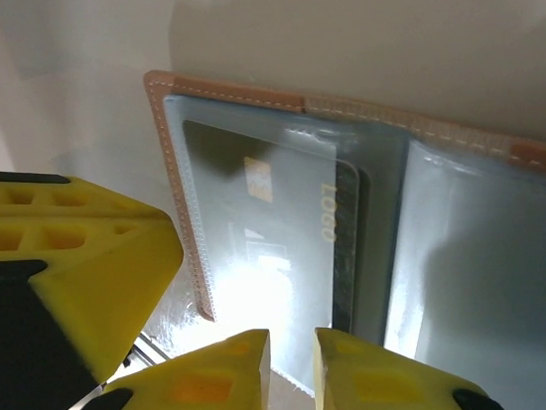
Can you see whether the surface at <514, 72> or the surface at <305, 47> is farther from the camera? Answer in a sentence.
That's the surface at <305, 47>.
Does the surface at <182, 147> fall at a range of less than 90 millimetres from the camera? Answer yes or no.
no
Is the surface at <60, 326> farther from the camera than the surface at <477, 396>, or is it the other way around? Answer in a sentence.
The surface at <60, 326> is more distant.
What is the true 3D distance from the surface at <305, 47> to the surface at <182, 147>? I need it in mm. Answer in a sentence.
That's roughly 58 millimetres.
